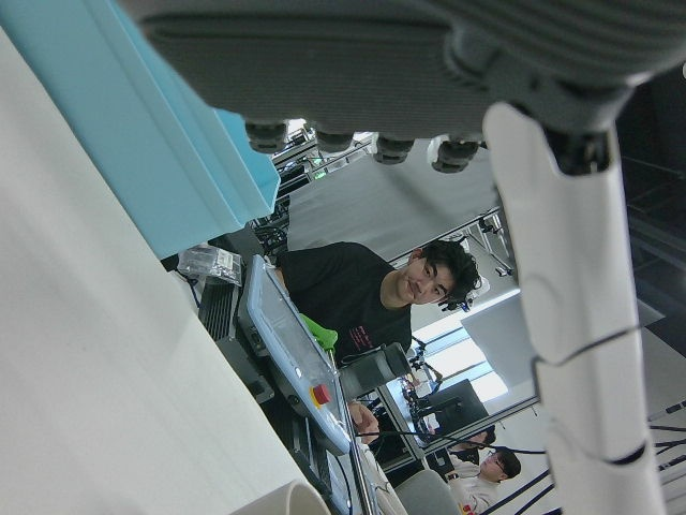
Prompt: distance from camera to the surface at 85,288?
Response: 11.5 inches

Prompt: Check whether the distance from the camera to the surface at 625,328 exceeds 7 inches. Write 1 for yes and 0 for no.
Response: 0

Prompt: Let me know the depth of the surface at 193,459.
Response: 12.6 inches

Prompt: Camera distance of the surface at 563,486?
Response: 3.7 inches

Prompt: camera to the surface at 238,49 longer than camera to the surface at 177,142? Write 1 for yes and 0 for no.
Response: 0

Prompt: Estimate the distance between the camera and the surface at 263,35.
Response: 2.9 inches

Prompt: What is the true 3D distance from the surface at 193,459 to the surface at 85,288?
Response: 5.1 inches

